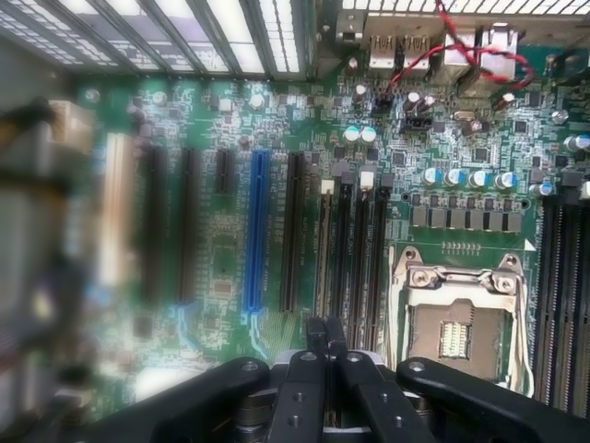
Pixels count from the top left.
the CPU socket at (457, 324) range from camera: 20 centimetres.
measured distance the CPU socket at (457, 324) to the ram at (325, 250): 8 centimetres.
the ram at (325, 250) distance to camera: 21 centimetres.
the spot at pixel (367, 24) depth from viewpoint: 18 centimetres.
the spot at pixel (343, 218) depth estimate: 20 centimetres.
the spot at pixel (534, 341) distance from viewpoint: 20 centimetres.
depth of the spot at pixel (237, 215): 21 centimetres.
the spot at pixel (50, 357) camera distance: 19 centimetres.
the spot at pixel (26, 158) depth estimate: 19 centimetres.
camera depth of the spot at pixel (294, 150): 21 centimetres.
